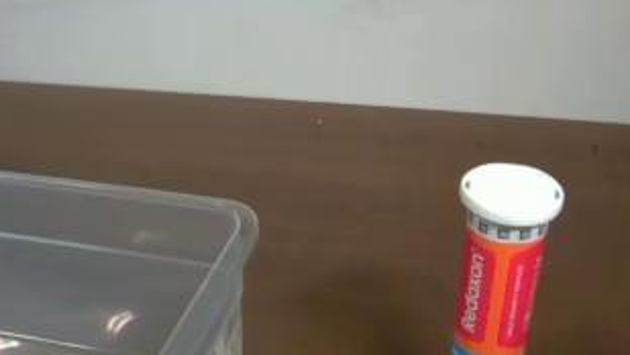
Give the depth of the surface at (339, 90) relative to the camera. 0.616 meters
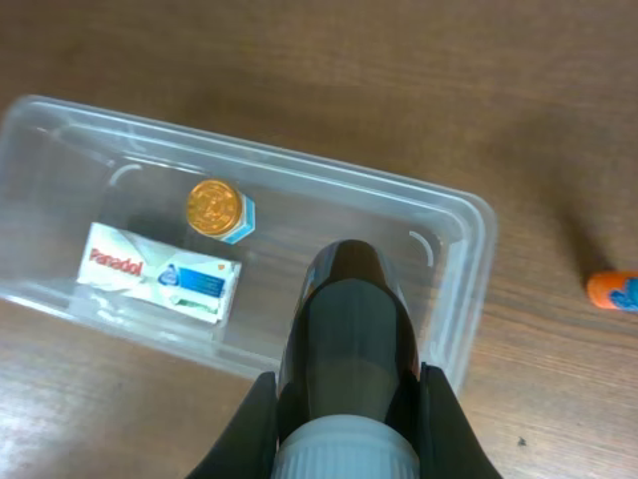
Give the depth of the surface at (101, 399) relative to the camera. 0.362 meters
